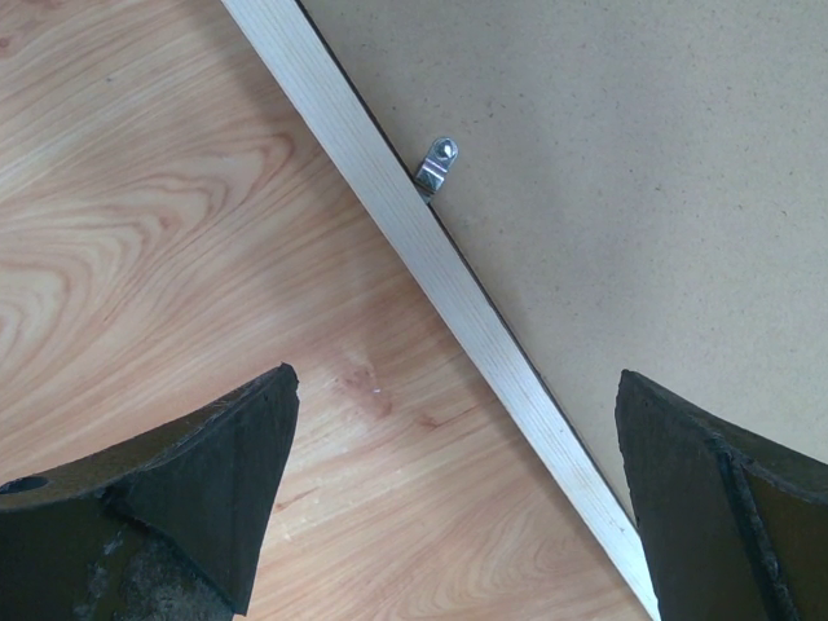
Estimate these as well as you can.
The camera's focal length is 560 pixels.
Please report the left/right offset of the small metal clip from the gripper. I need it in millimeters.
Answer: Left 6mm.
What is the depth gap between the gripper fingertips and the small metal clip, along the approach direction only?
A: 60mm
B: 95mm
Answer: B: 95mm
